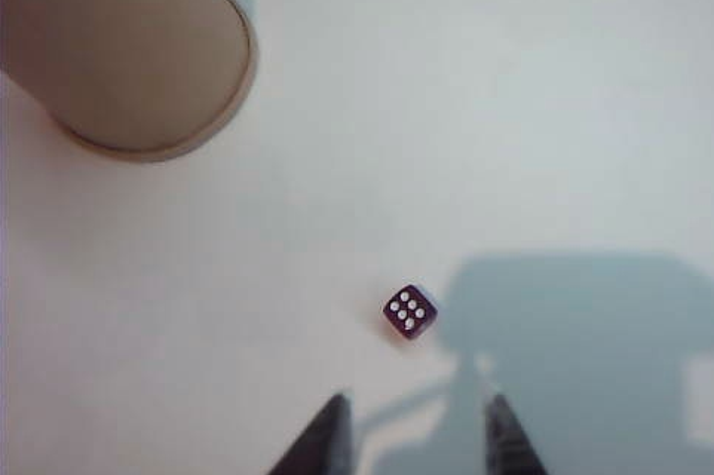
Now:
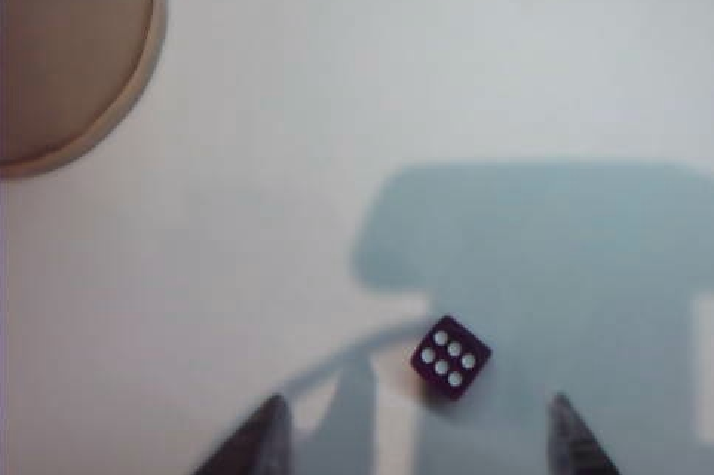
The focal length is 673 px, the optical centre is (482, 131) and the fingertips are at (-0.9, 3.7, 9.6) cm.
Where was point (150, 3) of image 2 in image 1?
[248, 57]
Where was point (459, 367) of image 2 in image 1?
[413, 316]
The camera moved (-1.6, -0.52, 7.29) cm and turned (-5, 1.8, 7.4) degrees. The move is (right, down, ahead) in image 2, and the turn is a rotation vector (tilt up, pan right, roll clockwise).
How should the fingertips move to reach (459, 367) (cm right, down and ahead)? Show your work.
Match in image 1: (413, 316)
Lens distortion: small
Corrected for the turn = (413, 316) rotated by (5, -1.8, -7.4) degrees = (414, 263)
Disparity in y = 263 − 367 = -104 px
Pixels from centre = 263 − 131 = 132 px
Depth = (focal length × move down − pixels from centre × move ahead) ÷ disparity = (673 × (-0.52) − 132 × 7.29) ÷ (-104) = (-349.96 − 962.28) ÷ (-104) = -1312.24 ÷ (-104) = 12.6 cm
Right of the camera = (x − centre x) × depth ÷ focal length = (459 − 482) × 12.6 ÷ 673 = -0.4 cm
Down from the camera = (y − centre y) × depth ÷ focal length = (367 − 131) × 12.6 ÷ 673 = 4.4 cm
Offset = (right, down, depth) − fingertips = (-0.4, 4.4, 12.6) − (-0.9, 3.7, 9.6) = (0.5, 0.7, 3.0) cm
Between the fingers? no
